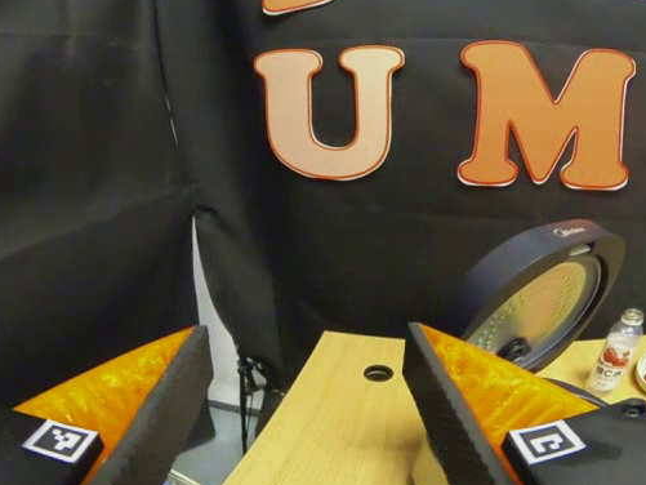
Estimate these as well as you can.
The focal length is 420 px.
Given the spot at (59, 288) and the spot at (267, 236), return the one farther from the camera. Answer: the spot at (267, 236)
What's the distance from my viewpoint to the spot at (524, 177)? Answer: 743 mm
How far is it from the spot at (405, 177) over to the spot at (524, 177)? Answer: 246 mm
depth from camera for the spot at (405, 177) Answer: 825 mm
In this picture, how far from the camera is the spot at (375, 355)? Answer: 868 mm
